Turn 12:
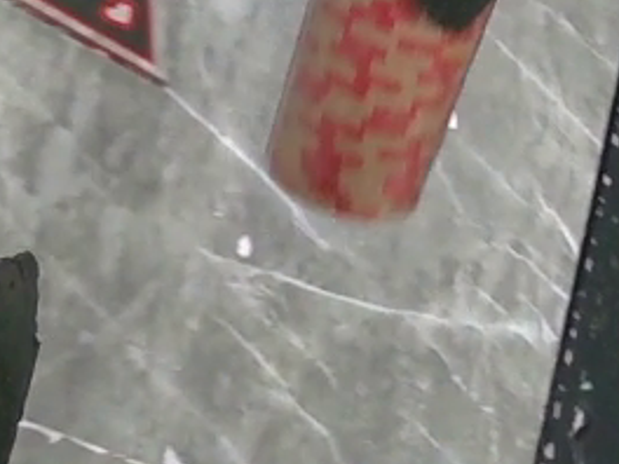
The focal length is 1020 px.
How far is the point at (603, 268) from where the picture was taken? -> Approximately 42.3 cm.
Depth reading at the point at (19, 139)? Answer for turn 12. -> Looks like 36.0 cm.
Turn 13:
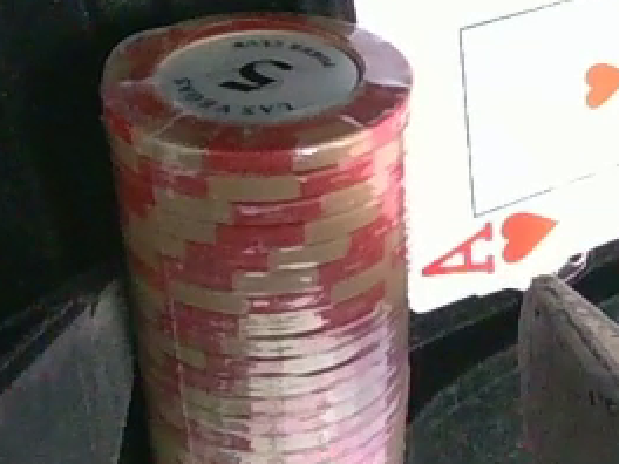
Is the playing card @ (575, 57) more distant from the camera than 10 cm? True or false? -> True.
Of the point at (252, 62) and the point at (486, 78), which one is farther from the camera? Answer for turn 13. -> The point at (486, 78) is further.
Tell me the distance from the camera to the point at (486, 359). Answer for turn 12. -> 39.5 cm or so.
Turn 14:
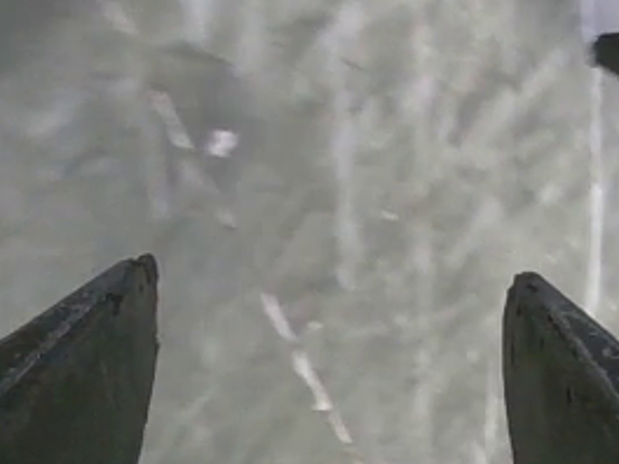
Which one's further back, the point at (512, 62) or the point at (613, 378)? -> I'd go with the point at (512, 62).
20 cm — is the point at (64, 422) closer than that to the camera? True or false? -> True.
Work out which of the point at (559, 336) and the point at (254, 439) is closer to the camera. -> The point at (559, 336).
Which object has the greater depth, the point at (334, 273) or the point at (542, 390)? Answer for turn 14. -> It's the point at (334, 273).
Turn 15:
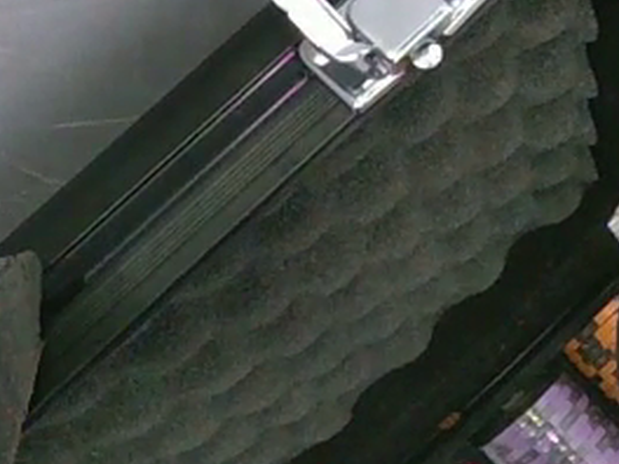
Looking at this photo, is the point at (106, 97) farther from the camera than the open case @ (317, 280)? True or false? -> False.
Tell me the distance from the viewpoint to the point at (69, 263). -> That's 16.1 cm.
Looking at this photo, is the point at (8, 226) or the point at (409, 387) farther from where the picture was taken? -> That would be the point at (409, 387).
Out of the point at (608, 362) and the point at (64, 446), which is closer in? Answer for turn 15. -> The point at (64, 446) is closer.
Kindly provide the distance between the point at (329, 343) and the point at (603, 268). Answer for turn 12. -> Around 12.8 cm, point to point.
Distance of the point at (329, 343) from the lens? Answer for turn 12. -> 37.6 cm, roughly.
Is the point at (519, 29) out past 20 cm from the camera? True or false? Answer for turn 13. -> False.
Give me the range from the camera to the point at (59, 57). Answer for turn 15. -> Its depth is about 17.5 cm.
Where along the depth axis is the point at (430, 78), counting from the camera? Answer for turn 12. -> About 21.5 cm.
